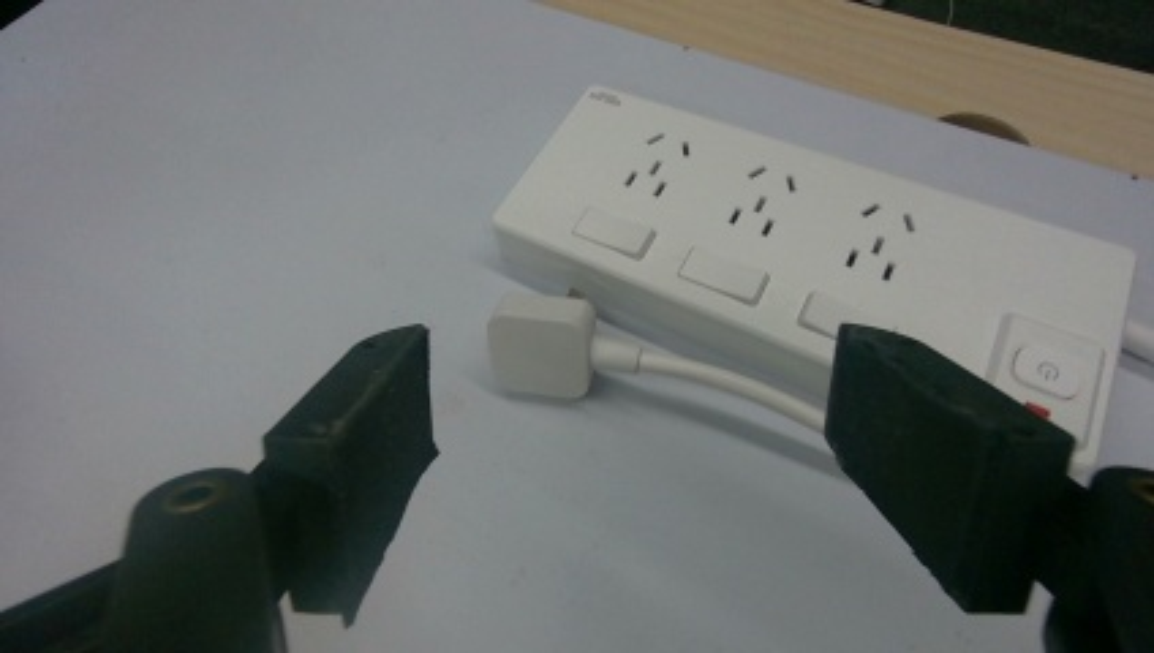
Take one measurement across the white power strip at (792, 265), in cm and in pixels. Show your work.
Real size ≈ 21.0 cm
Edges: (520, 182), (1113, 365)
Apparent size = √((1113 − 520)² + (365 − 182)²) = 621 px
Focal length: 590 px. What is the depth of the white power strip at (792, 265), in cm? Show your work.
Depth = focal length × real size ÷ apparent size = 590 × 21.0 ÷ 621 = 20.0 cm
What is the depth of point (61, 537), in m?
0.217
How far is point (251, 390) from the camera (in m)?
0.238
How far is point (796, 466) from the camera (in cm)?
20.0
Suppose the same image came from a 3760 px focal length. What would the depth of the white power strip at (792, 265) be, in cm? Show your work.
Depth = focal length × real size ÷ apparent size = 3760 × 21.0 ÷ 621 = 127.1 cm
